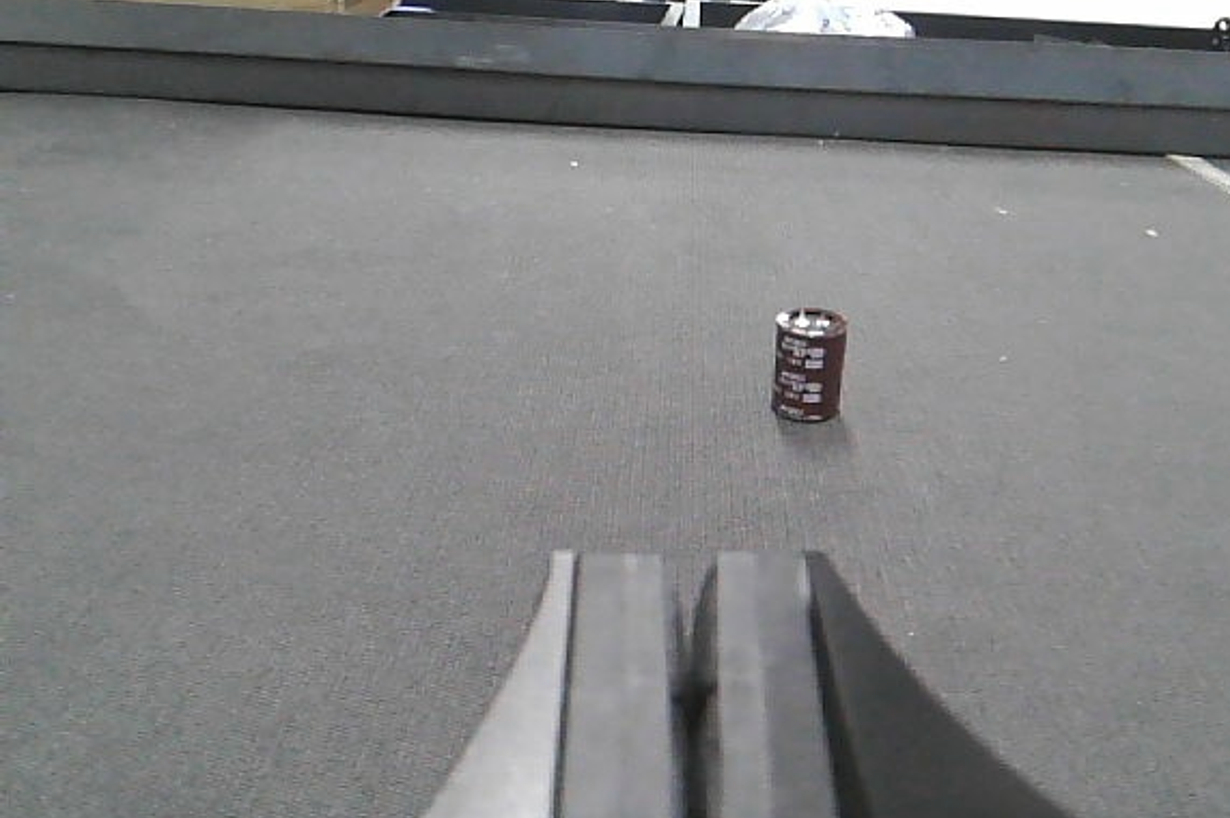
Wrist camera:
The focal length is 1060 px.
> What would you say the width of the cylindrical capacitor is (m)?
Approx. 0.03 metres.
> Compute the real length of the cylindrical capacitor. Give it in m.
Approx. 0.05 metres.
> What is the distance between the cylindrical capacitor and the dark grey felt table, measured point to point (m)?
Approx. 0.23 metres.
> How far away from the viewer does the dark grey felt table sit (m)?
Approx. 0.50 metres.
